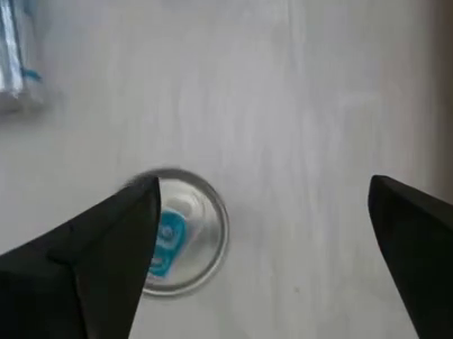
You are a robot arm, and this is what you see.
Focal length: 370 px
distance from fingertips to the standing silver can at (175, 246), in metres? A rough figure will do. Format: JSON
Answer: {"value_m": 0.05}
